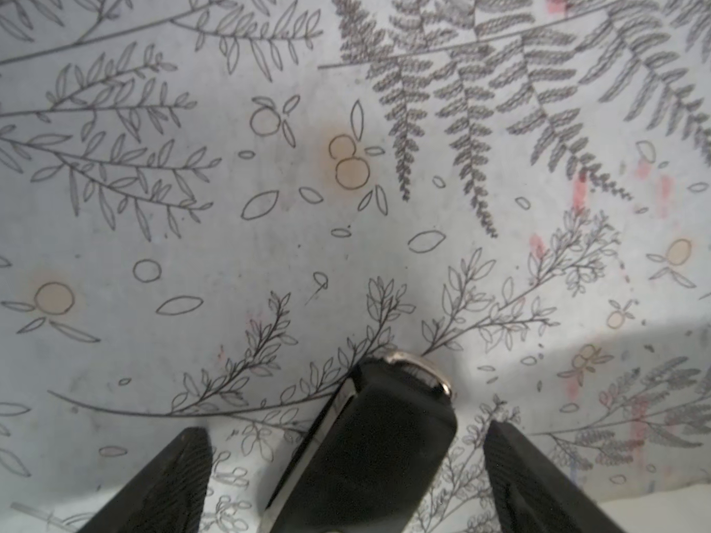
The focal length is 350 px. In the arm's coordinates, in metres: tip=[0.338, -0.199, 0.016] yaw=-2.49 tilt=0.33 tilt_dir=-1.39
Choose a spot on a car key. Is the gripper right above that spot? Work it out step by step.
Car key: at (381, 413)
Where the gripper would land: (342, 438)
Error right in the image ≈ 0.008 m
Error up in the image ≈ 0.011 m
Image right, in the arm's axes = (cos(yaw), sin(yaw)) = (cos(-2.49), sin(-2.49)) = (-0.795, -0.606)
Image up, in the arm's axes = (-sin(yaw), cos(yaw)) = (0.606, -0.795)
Move = error right * image right + error up * image up = 0.008 * (-0.795, -0.606) + 0.011 * (0.606, -0.795) = (0.000, -0.014) m
Target = tip + move = (0.338, -0.199) + (0.000, -0.014) = (0.338, -0.213) m
Length of the move = sqrt(0.000^2 + (-0.014)^2) = 0.014 m
Lined up (within 0.02 m)? 0.014 < 0.02, so yes
